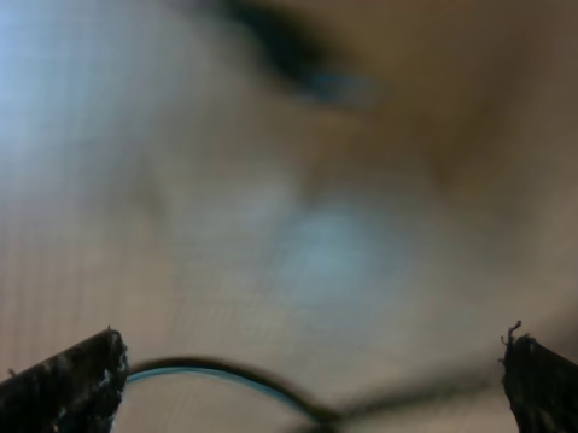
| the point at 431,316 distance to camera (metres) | 0.16 |
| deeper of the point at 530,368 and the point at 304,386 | point at 304,386 |
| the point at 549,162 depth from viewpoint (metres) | 0.13 |
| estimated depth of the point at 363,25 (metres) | 0.12 |
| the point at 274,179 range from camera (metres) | 0.14 |
